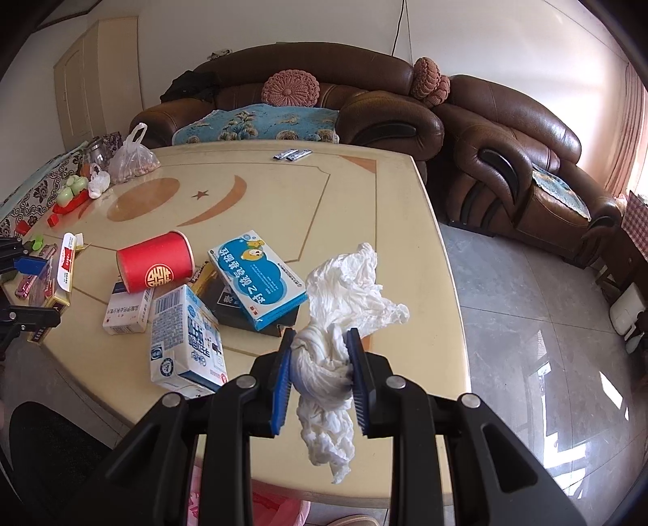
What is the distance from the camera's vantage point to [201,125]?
3.582ft

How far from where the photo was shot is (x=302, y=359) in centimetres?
9.5

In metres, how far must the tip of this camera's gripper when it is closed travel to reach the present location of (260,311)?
0.098

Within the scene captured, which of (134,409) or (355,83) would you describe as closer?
(134,409)

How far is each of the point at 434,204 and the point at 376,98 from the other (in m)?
0.707

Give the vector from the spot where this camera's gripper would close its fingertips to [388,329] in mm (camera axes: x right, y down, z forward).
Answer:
(71, 24, 127)

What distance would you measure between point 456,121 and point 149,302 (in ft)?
4.569

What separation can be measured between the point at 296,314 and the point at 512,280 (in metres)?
1.208

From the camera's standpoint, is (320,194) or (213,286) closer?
(213,286)

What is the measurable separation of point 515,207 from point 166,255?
1468 millimetres

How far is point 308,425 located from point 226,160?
65.8 cm

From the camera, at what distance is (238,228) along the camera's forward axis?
0.368 meters

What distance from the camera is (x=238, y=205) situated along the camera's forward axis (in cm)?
41.6

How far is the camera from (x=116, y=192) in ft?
1.606

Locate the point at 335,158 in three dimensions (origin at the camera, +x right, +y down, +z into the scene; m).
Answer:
(0.037, -0.290, 0.583)

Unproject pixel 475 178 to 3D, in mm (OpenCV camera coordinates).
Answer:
(745, -457, 966)

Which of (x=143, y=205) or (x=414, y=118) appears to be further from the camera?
(x=414, y=118)

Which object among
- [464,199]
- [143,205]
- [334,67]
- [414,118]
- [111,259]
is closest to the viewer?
[111,259]

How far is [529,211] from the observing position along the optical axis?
0.935 m

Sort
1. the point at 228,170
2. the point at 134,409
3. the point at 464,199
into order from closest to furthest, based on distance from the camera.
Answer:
the point at 134,409, the point at 228,170, the point at 464,199

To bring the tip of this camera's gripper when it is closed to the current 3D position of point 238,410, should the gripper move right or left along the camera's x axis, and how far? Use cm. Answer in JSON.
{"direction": "left", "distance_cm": 2.5}

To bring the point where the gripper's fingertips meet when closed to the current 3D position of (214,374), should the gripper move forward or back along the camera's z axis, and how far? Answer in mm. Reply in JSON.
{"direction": "forward", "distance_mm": 48}

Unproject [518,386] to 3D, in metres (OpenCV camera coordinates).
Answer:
(0.700, 0.400, 0.603)

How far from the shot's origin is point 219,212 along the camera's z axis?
1.313 ft

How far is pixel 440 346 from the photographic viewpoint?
241mm

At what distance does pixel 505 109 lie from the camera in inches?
41.53

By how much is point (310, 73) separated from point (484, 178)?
1224 millimetres
